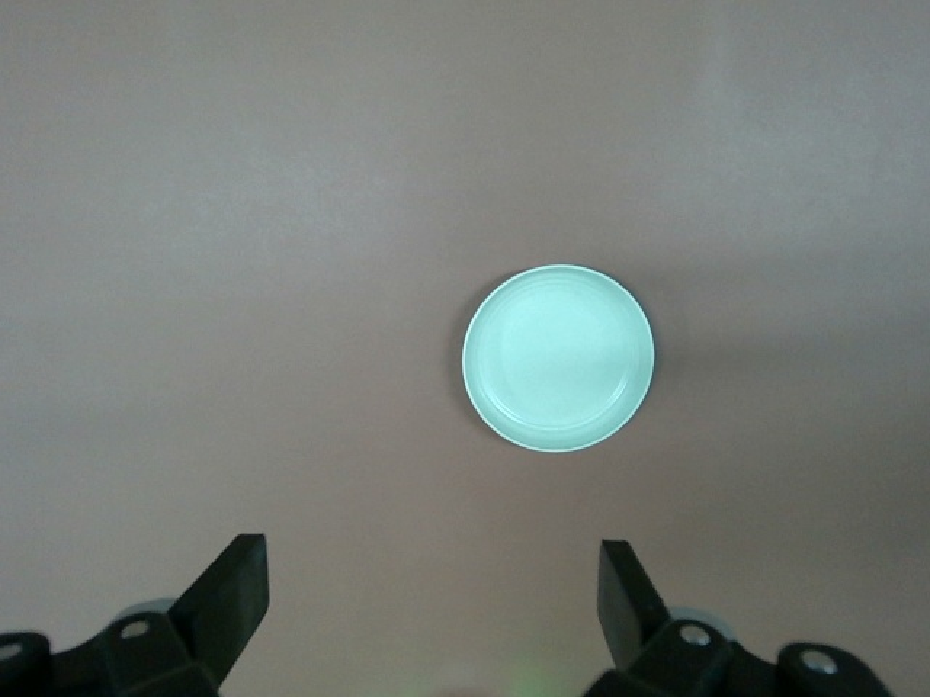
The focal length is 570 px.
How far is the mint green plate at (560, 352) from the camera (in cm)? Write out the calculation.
Actual size ≈ 19.9 cm
Opposite edges: (462, 357), (653, 357)
Size in pixels = 653 − 462 = 191 px
Distance = focal length × actual size / size in pixels = 570 × 19.9 / 191 = 59.4 cm
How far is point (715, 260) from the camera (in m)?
0.588
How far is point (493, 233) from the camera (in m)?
0.583
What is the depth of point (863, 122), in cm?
56.0
